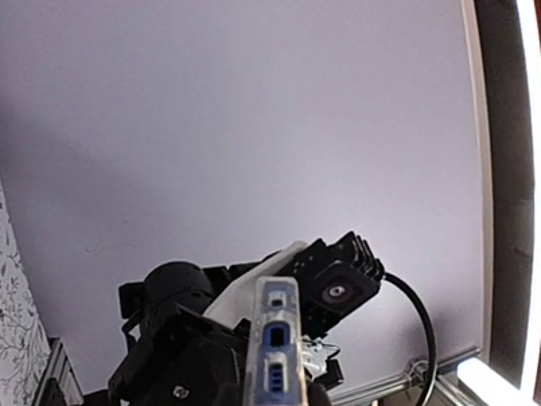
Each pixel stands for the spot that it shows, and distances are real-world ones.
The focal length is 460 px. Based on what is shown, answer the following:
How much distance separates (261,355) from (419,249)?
0.908m

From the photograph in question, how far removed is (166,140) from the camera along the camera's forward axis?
759 mm

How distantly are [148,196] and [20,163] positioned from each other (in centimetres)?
23.2

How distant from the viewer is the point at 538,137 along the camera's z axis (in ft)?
6.440

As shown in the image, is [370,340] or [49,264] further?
[370,340]

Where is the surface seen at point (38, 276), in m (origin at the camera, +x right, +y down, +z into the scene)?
(-0.415, 0.137, 0.747)

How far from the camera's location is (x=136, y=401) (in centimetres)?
21.0

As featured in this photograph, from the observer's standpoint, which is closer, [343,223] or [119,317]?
[119,317]

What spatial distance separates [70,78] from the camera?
69.4 cm

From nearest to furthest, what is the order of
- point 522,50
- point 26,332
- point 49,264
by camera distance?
1. point 26,332
2. point 49,264
3. point 522,50

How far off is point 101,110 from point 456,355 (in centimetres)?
95.7

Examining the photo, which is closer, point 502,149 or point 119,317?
point 119,317

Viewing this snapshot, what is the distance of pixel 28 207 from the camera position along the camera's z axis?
71.6cm

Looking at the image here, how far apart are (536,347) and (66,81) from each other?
2.570 m

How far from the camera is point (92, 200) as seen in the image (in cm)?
74.7

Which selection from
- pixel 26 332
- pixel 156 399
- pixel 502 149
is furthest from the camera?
pixel 502 149

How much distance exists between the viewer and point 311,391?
0.088m

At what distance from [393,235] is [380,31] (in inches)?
15.97

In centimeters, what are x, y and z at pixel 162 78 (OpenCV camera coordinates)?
(-18.2, -20.7, 73.4)

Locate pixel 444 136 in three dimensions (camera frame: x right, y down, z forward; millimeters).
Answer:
(359, -134, 893)

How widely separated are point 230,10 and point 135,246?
0.445 metres

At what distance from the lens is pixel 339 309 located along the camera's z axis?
0.227 metres

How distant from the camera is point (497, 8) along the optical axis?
2404 mm
